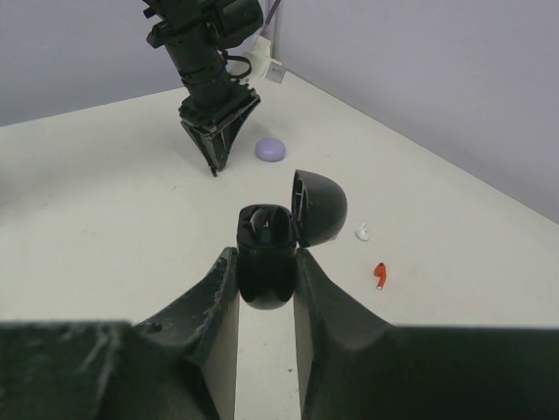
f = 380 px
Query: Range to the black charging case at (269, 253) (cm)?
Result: Somewhere near 12.1 centimeters.
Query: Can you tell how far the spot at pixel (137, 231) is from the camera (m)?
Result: Maybe 0.468 meters.
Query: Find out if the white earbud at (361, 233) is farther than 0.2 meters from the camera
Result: yes
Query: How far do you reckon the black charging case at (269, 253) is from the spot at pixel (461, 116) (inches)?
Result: roughly 24.7 inches
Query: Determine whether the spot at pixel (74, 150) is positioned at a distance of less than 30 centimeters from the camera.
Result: no
